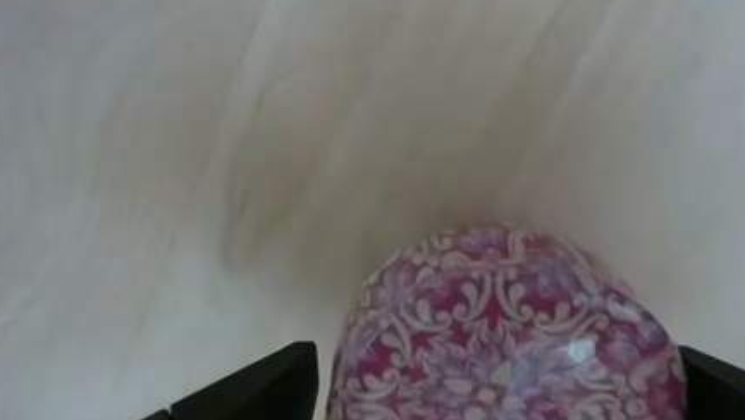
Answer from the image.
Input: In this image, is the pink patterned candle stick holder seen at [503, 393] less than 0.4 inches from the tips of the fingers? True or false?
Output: False
